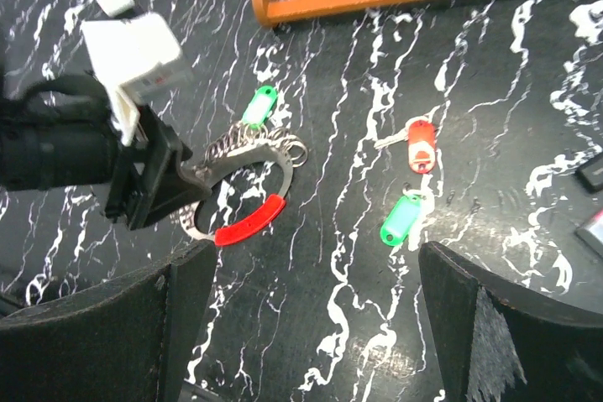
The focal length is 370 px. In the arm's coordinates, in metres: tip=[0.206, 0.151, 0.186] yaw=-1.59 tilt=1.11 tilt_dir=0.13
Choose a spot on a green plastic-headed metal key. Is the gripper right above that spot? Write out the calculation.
Green plastic-headed metal key: at (264, 101)
Where the gripper would land: (381, 267)
Error right in the picture ≈ -0.115 m
Error up in the picture ≈ 0.173 m
Picture right, in the arm's axes = (cos(yaw), sin(yaw)) = (cos(-1.59), sin(-1.59)) = (-0.019, -1.000)
Picture up, in the arm's axes = (-sin(yaw), cos(yaw)) = (1.000, -0.019)
Move = error right × picture right + error up × picture up = -0.115 × (-0.019, -1.000) + 0.173 × (1.000, -0.019) = (0.175, 0.112) m
Target = tip + move = (0.206, 0.151) + (0.175, 0.112) = (0.381, 0.263) m
Distance to move = √(0.175² + 0.112²) = 0.208 m
Lined up (within 0.02 m)? 0.208 ≥ 0.02, so no
